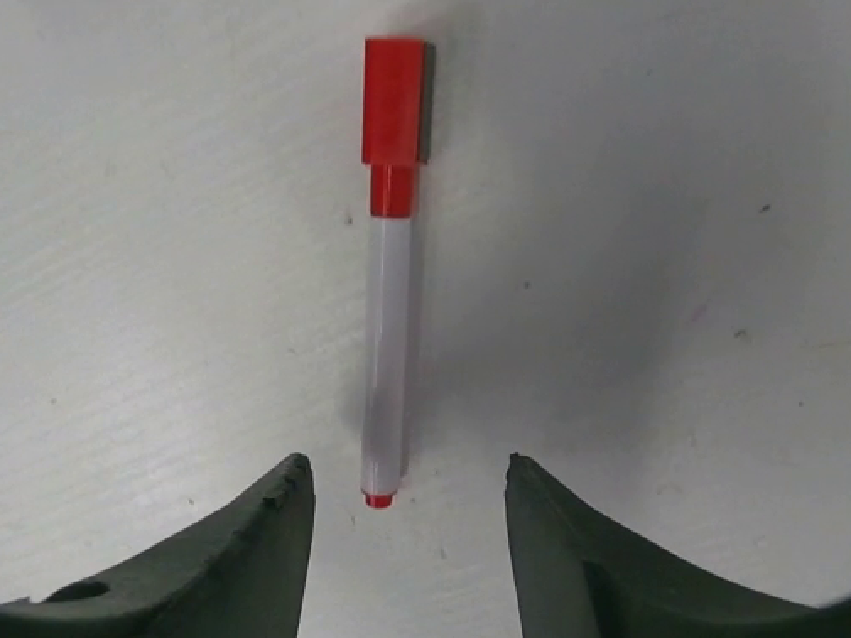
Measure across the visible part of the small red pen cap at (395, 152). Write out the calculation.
Real size ~ 3.3 cm
Edge pixels: (393, 217), (399, 38)
Size in the image = sqrt((399 - 393)**2 + (217 - 38)**2) = 179 px
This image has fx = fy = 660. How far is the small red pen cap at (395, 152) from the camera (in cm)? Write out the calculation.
Distance = focal length * real size / size in the image = 660 * 3.3 / 179 = 12.2 cm
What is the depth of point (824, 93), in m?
0.121
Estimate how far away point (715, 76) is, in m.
0.124
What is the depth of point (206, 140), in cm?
14.8
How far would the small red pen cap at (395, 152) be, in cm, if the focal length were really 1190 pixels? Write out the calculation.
Distance = focal length * real size / size in the image = 1190 * 3.3 / 179 = 21.9 cm
